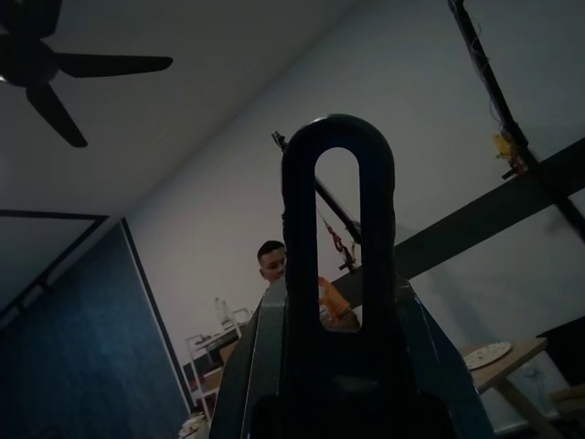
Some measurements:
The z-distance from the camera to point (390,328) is 76 mm.
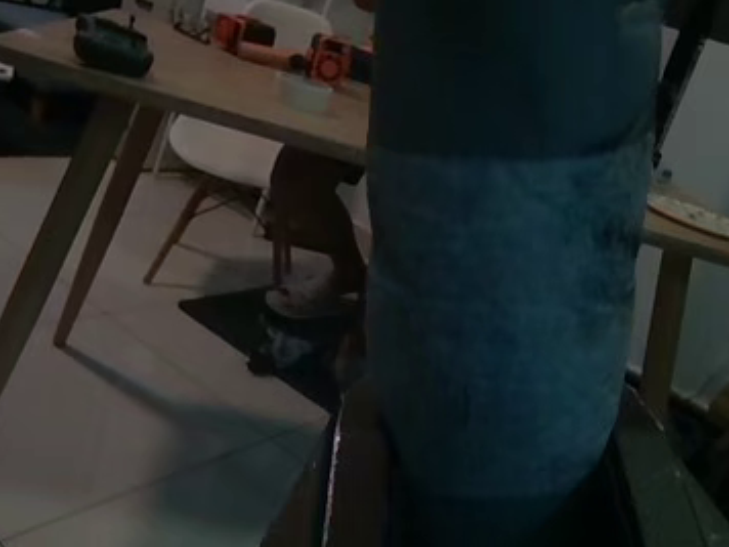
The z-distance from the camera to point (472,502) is 80 mm.
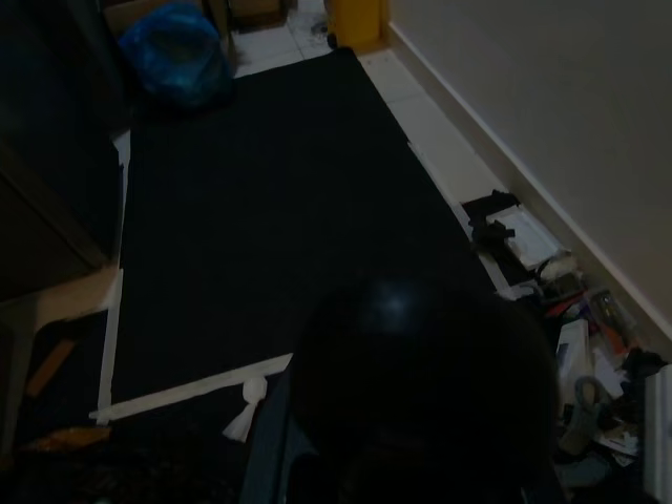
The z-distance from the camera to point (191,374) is 936 mm.
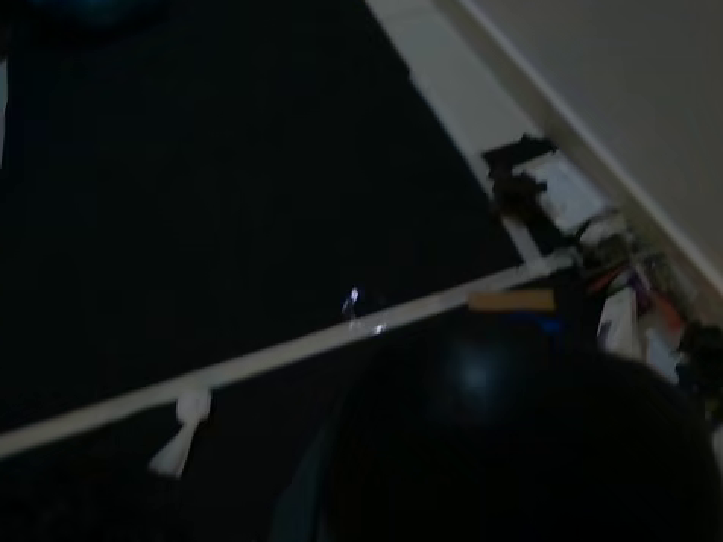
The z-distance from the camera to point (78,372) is 998 mm.
